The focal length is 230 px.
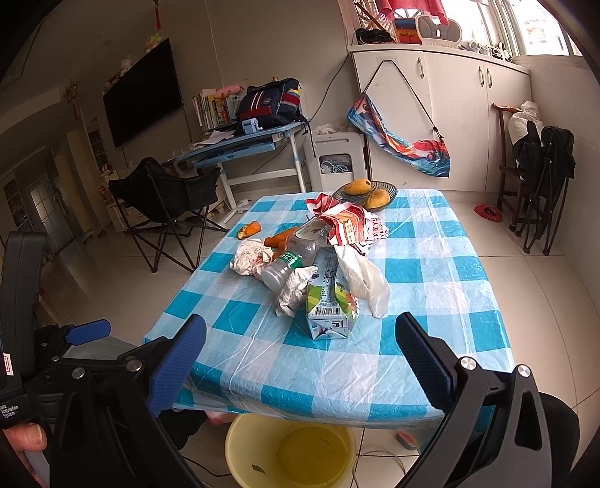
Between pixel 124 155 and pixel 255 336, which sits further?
pixel 124 155

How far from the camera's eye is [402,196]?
19.48 inches

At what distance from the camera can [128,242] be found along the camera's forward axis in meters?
1.92

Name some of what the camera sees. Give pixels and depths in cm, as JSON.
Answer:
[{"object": "green milk carton", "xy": [330, 304], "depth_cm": 24.7}, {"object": "dark dish", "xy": [390, 190], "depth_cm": 48.2}, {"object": "red-and-white snack bag", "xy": [353, 222], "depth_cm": 32.7}, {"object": "wall television", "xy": [143, 94], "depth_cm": 138.0}]

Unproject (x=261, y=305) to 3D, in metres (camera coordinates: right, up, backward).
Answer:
(-0.054, -0.075, -0.315)

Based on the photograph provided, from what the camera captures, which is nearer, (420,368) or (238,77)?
(420,368)

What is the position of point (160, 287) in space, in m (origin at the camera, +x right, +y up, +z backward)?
(-0.807, -0.207, -1.153)

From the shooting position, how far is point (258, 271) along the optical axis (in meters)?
0.35

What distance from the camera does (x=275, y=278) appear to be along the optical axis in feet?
0.98

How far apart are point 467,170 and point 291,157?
3.930ft

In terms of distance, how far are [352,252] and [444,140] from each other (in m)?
1.27

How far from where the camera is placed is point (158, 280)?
3.988ft

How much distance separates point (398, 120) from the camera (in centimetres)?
105.4

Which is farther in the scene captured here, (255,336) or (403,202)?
(403,202)

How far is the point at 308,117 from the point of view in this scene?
139.0 centimetres

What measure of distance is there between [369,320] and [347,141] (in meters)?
1.22

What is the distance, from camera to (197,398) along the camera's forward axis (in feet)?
0.97

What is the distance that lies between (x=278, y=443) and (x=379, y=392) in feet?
1.53
